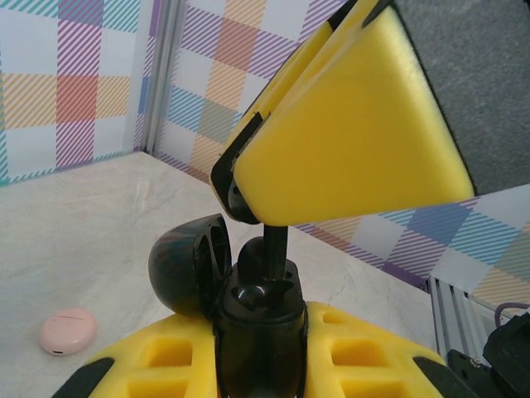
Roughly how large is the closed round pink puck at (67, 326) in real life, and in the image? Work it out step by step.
Actual span ≈ 4.6 cm
Opposite edges: (67, 308), (67, 355)
Span in pixels = 355 − 308 = 47 px
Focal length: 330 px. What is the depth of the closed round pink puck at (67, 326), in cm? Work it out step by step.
Depth = focal length × actual span ÷ span in pixels = 330 × 4.6 ÷ 47 = 32.3 cm
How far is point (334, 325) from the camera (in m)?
0.07
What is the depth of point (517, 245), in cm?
60.7
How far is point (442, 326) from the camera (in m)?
0.55
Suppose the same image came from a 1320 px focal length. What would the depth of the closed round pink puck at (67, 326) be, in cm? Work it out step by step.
Depth = focal length × actual span ÷ span in pixels = 1320 × 4.6 ÷ 47 = 129.2 cm
